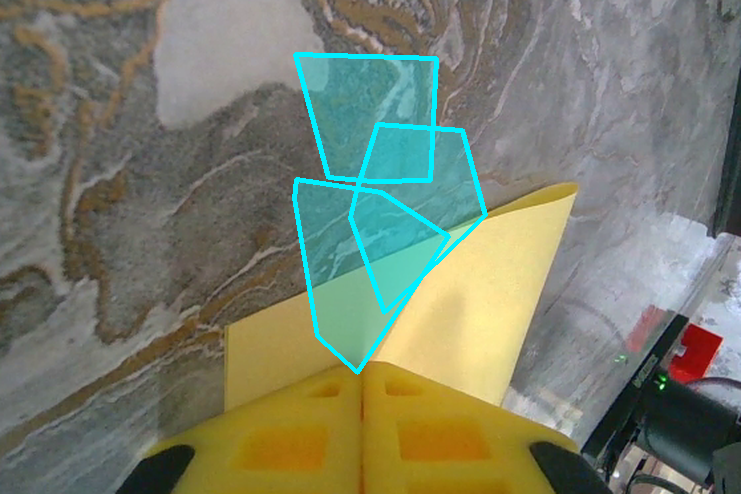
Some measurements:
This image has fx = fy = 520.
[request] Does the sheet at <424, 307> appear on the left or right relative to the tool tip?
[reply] right
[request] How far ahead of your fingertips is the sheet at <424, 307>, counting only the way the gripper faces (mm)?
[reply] approximately 14mm
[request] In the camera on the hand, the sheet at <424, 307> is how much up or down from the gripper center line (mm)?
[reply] up: 8mm
